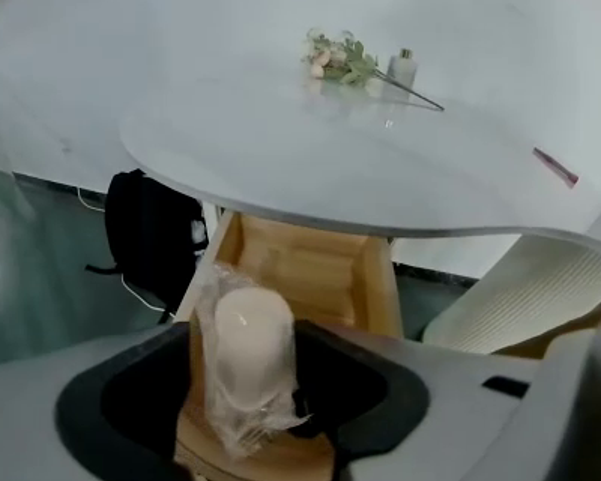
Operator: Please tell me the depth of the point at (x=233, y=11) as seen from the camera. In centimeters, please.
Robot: roughly 41.0 cm
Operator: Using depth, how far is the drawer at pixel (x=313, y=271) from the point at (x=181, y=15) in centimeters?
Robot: roughly 77.4 cm
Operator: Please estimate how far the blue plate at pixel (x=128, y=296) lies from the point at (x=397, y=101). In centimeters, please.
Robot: not in frame
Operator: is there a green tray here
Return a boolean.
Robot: false
